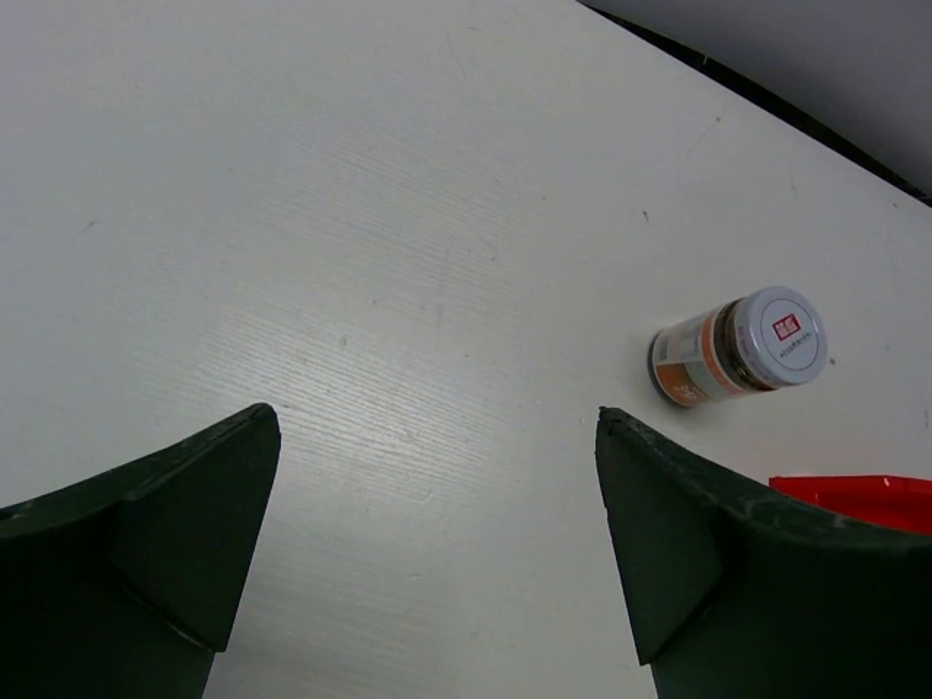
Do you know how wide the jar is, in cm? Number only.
5.8

